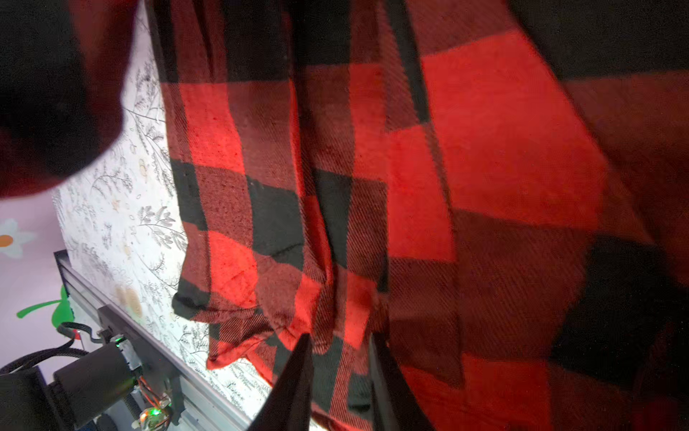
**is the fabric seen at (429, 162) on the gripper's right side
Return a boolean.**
True

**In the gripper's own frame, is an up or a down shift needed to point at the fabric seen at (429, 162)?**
In the end effector's frame, pointing straight at the fabric seen at (429, 162) requires the gripper to move up.

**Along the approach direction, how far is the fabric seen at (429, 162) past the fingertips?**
In the pointing direction, the distance still to close between the jaws and the fabric seen at (429, 162) is 5 millimetres.

